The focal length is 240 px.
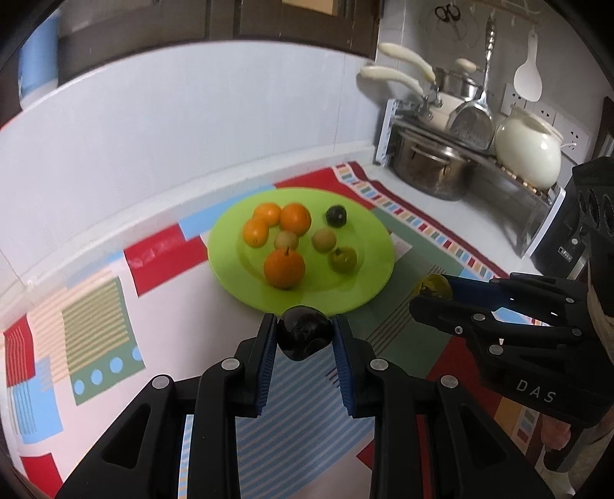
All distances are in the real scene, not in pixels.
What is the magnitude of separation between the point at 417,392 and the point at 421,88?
0.490 metres

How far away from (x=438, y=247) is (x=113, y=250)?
1.483ft

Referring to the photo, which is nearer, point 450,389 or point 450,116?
point 450,389

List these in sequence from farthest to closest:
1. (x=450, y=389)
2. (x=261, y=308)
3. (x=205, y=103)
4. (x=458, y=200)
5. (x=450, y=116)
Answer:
(x=458, y=200)
(x=450, y=116)
(x=205, y=103)
(x=261, y=308)
(x=450, y=389)

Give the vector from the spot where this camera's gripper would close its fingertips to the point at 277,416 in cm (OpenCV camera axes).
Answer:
(-2.0, 8.6, 2.3)

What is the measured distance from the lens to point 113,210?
0.220 meters

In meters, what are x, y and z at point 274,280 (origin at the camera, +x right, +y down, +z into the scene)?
(-0.028, 0.019, 0.221)

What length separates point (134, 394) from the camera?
14.3 centimetres

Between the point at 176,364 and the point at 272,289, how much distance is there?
0.118m

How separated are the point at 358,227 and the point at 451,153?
259mm

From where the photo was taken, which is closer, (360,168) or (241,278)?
(241,278)

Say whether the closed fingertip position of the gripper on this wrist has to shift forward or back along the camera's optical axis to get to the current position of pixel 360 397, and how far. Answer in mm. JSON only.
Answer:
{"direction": "back", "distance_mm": 61}

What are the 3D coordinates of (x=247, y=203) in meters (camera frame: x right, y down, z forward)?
(-0.079, -0.079, 0.315)

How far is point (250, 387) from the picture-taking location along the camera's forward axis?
0.236 ft

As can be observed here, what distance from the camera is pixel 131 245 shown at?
0.808 feet

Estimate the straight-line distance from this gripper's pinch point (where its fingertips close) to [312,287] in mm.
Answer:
108

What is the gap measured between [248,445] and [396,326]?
0.175m

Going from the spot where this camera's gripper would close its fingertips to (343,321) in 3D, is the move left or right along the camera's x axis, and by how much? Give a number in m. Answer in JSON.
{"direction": "right", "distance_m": 0.020}

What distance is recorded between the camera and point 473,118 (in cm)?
28.9

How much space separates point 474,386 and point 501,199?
0.529 metres

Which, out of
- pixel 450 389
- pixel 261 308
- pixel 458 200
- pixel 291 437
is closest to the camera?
pixel 450 389

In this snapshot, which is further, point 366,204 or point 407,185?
point 407,185

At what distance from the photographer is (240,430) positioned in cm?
14.2

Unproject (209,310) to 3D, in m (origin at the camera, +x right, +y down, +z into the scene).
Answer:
(-0.094, 0.049, 0.217)

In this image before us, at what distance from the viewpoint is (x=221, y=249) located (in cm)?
25.3

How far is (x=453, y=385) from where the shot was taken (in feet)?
0.203

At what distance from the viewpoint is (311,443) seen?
0.457 ft
